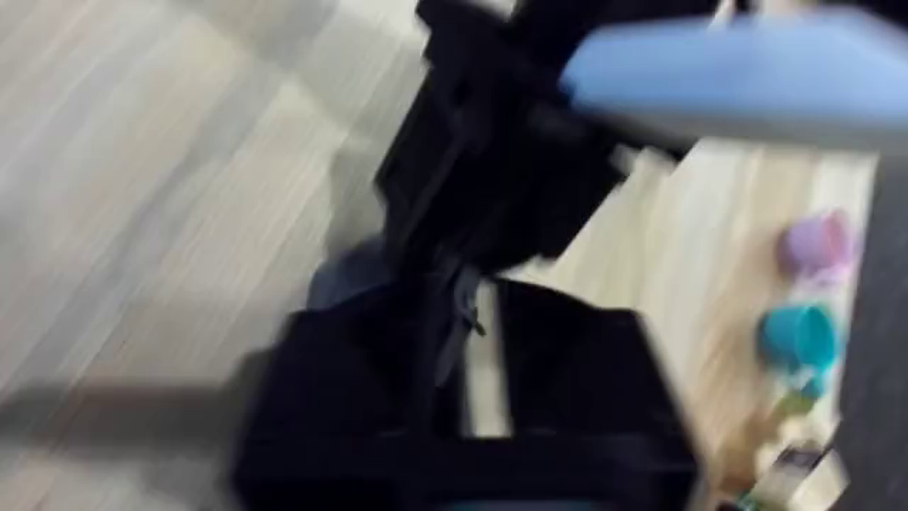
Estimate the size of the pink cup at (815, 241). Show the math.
Physical span ≈ 6.0 cm
Edge pixels: (807, 217), (829, 283)
Apparent span = √((829 − 807)² + (283 − 217)²) = 70 px
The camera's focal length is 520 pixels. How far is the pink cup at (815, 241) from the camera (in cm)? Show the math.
Distance from the camera = focal length × physical span ÷ apparent span = 520 × 6.0 ÷ 70 = 44.6 cm
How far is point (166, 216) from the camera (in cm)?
26.6
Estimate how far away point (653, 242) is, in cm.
41.3
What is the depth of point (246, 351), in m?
0.272
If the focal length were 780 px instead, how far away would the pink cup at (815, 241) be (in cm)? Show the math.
Distance from the camera = focal length × physical span ÷ apparent span = 780 × 6.0 ÷ 70 = 66.9 cm
